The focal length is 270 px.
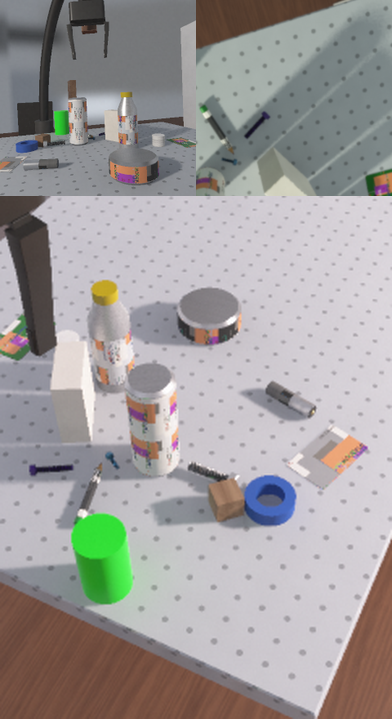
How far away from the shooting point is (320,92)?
1.373ft

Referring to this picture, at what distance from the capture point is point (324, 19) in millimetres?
396

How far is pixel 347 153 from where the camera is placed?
1.481 feet

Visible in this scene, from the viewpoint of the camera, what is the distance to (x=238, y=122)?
39.8cm

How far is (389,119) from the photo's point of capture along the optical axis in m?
0.454

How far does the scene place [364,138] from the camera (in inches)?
17.79

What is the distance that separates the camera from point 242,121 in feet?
1.310

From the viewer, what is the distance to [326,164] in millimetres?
447
